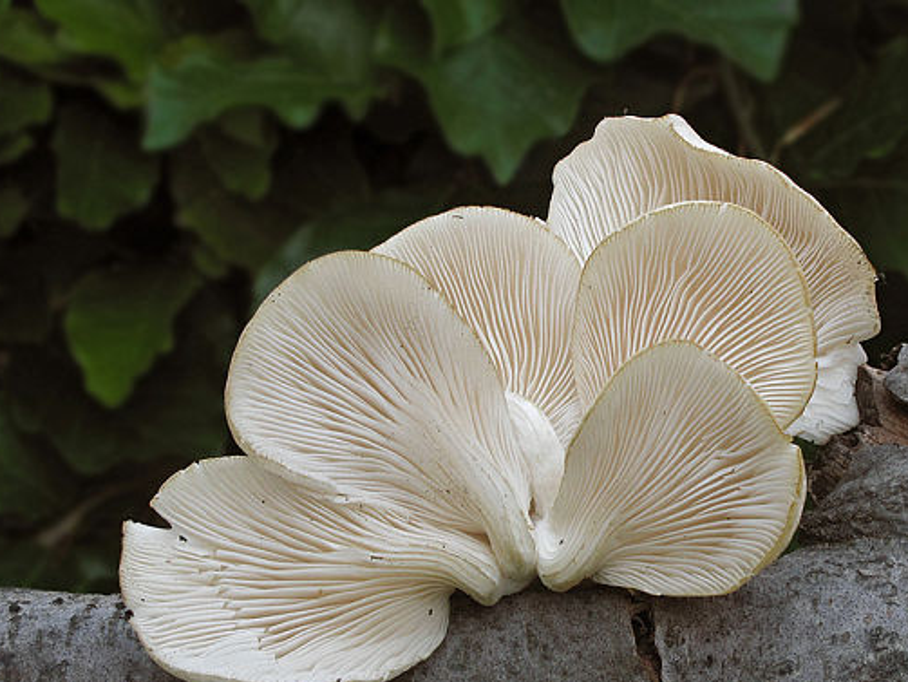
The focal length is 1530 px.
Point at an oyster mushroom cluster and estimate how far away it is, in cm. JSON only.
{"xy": [507, 420], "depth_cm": 29.6}
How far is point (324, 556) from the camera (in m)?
0.29
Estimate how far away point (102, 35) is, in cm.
47.8
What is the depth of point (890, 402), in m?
0.32
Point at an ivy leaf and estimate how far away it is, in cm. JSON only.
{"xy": [237, 89], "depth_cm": 46.4}
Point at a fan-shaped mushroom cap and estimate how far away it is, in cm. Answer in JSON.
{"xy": [288, 585], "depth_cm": 29.5}
